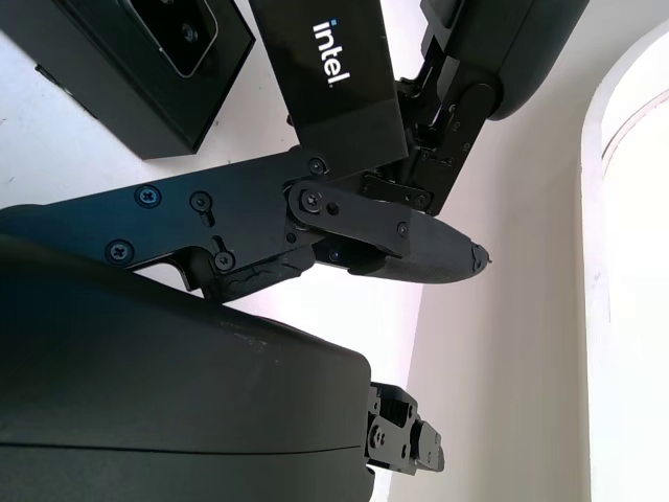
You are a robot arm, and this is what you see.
In this photo, of the surface at 106,131 and the surface at 479,366, the one closer to the camera is the surface at 106,131.
As the crow flies, the surface at 106,131 to the surface at 91,54 is 55 mm.
The surface at 544,111 lies at a distance from the surface at 143,26 of about 1046 mm.
